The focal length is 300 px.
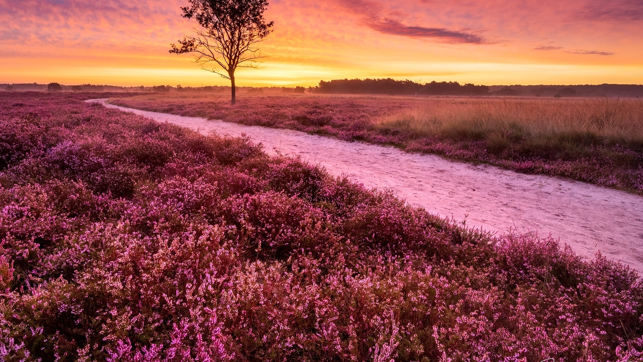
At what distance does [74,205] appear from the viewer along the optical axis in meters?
4.30

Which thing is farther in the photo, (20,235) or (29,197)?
(29,197)

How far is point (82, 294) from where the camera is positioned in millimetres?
2275

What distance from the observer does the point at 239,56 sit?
34864 millimetres

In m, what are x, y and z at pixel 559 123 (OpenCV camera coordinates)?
(9.24, -2.26, 11.98)

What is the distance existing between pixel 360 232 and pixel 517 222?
129 inches

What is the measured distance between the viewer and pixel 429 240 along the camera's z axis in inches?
174

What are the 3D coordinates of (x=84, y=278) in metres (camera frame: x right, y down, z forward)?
(-1.93, 0.79, 2.36)

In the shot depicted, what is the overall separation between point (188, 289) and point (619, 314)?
4.11m

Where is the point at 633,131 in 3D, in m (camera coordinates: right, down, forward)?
(10.61, -1.70, 10.63)

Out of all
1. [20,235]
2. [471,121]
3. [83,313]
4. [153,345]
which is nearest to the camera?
[153,345]

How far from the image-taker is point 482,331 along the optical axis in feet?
8.40

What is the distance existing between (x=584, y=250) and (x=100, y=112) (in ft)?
76.6

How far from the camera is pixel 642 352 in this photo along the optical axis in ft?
7.76

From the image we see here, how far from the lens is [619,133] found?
35.4ft

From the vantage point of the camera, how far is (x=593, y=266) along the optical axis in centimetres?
391

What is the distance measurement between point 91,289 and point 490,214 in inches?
251

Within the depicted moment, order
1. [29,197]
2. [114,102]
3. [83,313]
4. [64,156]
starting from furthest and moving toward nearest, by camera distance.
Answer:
[114,102] > [64,156] > [29,197] > [83,313]

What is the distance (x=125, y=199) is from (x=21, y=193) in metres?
1.37

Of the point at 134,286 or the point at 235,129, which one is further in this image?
the point at 235,129

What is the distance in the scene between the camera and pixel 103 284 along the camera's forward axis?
2314 millimetres

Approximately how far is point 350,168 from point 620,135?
31.1 ft
